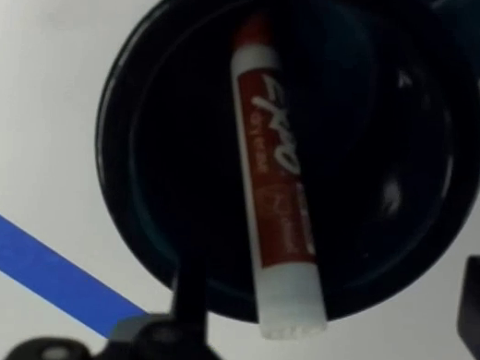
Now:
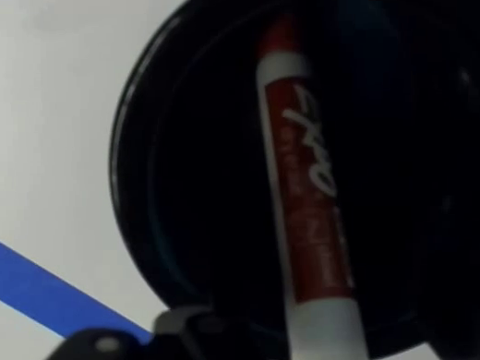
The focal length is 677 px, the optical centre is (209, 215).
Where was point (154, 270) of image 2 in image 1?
[137, 240]
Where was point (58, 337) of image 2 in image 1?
[59, 309]
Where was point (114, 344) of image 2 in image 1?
on the gripper
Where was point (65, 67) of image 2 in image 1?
[69, 57]
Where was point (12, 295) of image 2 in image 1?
[17, 269]
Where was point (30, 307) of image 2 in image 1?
[33, 280]
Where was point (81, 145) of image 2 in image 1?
[83, 129]
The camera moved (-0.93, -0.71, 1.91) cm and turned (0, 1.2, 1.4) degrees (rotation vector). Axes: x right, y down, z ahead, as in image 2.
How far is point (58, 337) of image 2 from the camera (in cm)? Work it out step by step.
In image 1: (59, 309)
Lens distortion: small
Corrected for the turn = (59, 309) rotated by (0, -1.2, -1.4) degrees = (46, 313)
Shift in y = 313 − 337 = -24 px
Pixels from centre = 313 − 215 = 98 px
Depth = (focal length × move down − pixels from centre × move ahead) ÷ shift = (677 × (-0.71) − 98 × 1.91) ÷ (-24) = (-480.67 − 187.18) ÷ (-24) = -667.85 ÷ (-24) = 27.8 cm
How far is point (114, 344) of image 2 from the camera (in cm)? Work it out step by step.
In image 1: it moves with the camera, so can't triangulate
Depth ≈ 11.7 cm
